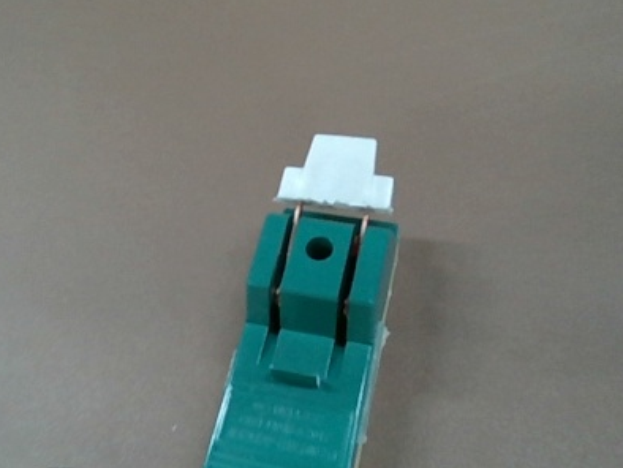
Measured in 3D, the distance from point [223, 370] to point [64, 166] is 130 mm.
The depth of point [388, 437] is 205 mm.
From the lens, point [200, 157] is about 279 mm away.
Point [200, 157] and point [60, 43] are 119 mm apart.
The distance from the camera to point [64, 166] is 282 mm.
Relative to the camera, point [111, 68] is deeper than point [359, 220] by 114 mm.
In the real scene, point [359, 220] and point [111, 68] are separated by 182 mm, point to point.
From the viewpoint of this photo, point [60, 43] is 329 mm away.
